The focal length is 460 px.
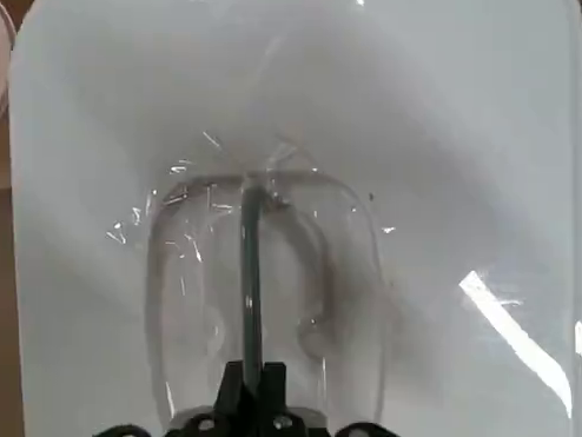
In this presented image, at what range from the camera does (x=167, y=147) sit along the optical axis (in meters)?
0.195

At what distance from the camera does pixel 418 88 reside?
0.168 metres

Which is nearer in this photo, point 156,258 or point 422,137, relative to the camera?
point 422,137

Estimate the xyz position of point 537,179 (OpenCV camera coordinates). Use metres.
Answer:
(0.086, -0.014, 0.160)

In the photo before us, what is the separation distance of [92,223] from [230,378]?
0.332 ft

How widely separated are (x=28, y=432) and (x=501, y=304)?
19.7cm

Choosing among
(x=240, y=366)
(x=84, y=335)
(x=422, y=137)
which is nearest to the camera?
(x=240, y=366)

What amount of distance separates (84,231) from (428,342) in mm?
149

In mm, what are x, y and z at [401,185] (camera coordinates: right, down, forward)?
(42, -13, 177)

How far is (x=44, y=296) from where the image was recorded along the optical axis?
191 millimetres

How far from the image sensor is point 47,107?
7.50 inches

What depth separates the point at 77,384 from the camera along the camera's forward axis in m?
0.190

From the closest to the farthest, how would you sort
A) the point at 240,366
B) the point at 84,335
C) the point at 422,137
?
the point at 240,366, the point at 422,137, the point at 84,335

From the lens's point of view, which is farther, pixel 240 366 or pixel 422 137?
pixel 422 137

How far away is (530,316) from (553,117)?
7.1cm

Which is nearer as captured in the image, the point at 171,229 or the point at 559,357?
the point at 559,357

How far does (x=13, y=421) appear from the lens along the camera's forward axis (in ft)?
1.848

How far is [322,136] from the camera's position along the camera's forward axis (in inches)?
7.17

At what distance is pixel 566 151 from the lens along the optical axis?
0.158 metres

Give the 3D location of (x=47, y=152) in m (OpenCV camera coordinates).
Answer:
(-0.104, -0.028, 0.192)

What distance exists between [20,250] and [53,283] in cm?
1.9

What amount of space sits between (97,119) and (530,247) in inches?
7.03

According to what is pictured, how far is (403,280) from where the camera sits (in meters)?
0.177
